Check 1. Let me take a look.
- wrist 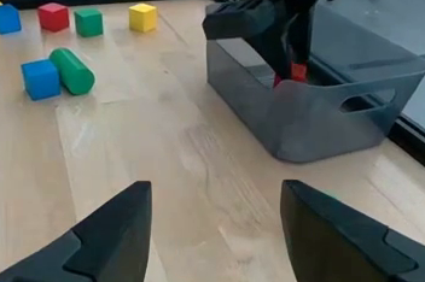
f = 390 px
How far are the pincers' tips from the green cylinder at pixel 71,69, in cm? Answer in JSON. {"estimate_cm": 33.3}
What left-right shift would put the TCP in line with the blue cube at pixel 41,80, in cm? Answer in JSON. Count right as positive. {"right_cm": -15.1}
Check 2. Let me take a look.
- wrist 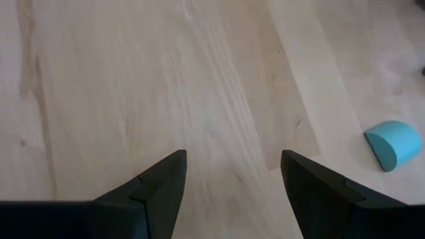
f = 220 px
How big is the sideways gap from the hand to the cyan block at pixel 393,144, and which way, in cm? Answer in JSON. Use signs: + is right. {"right_cm": 12.9}
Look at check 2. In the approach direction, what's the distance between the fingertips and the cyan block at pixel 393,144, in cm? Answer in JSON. {"estimate_cm": 5.3}
